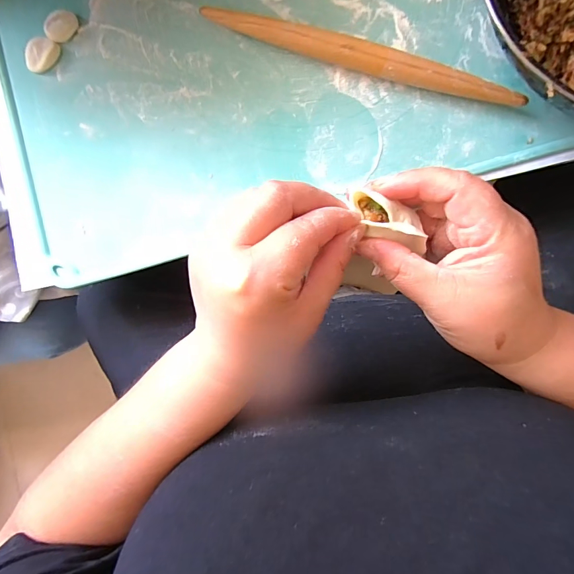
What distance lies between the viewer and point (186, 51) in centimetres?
39.8

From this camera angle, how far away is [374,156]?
1.230ft

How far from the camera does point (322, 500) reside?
16.5cm

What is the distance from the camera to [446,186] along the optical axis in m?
0.18

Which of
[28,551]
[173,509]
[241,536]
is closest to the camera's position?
[241,536]

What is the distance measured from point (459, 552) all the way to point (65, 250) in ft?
1.42

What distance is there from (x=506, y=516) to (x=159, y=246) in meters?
0.36

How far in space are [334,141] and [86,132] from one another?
0.888ft

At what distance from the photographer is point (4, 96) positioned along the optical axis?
0.42 meters

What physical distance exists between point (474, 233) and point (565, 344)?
8.4cm

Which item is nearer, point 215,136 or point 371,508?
point 371,508

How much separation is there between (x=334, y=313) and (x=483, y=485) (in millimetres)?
195

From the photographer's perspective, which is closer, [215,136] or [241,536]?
[241,536]

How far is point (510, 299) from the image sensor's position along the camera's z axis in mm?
179

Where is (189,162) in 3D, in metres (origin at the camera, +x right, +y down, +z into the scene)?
(-0.104, -0.132, 0.394)

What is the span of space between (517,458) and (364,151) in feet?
0.99

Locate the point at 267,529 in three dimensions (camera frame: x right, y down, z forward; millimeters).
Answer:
(-8, 104, 159)

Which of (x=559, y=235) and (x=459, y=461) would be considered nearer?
(x=459, y=461)

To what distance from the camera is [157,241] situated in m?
0.40

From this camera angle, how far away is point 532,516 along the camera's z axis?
0.478ft

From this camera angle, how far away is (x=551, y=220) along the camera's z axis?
42.3 cm

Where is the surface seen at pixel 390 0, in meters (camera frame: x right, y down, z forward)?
(0.105, -0.290, 0.376)

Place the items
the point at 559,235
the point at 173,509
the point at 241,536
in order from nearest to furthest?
the point at 241,536, the point at 173,509, the point at 559,235
